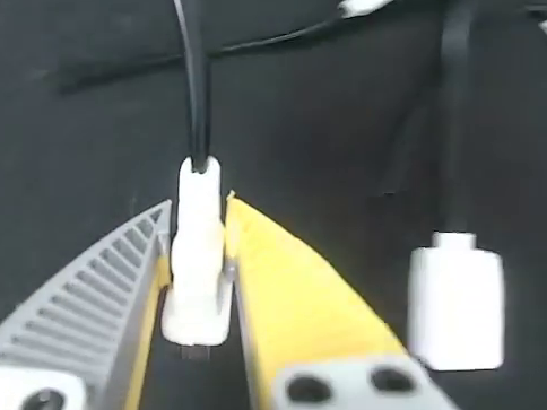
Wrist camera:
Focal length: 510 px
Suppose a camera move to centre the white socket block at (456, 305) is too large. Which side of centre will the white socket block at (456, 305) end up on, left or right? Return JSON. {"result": "left"}
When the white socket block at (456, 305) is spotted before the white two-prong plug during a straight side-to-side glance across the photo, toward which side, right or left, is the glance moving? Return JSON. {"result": "left"}
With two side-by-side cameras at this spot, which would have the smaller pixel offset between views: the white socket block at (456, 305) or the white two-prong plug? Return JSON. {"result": "the white socket block"}
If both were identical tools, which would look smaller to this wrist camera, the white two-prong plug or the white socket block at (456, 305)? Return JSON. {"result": "the white socket block"}
